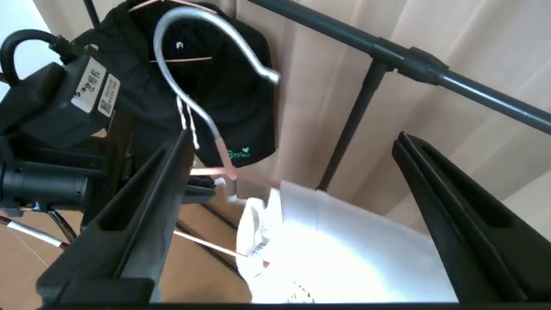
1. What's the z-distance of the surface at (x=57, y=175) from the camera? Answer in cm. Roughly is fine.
From where the picture was taken, the surface at (x=57, y=175) is about 26 cm away.
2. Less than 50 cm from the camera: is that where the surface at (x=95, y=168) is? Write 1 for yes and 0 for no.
1
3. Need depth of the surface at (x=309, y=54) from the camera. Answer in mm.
Looking through the camera, the surface at (x=309, y=54) is about 637 mm away.
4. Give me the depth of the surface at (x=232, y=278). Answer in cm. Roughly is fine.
The surface at (x=232, y=278) is at a depth of 119 cm.
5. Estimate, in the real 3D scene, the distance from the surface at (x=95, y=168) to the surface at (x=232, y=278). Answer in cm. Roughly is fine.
A string stretched from the surface at (x=95, y=168) to the surface at (x=232, y=278) would measure 105 cm.
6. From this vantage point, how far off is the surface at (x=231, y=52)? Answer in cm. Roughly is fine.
Measured from the camera, the surface at (x=231, y=52) is 63 cm away.
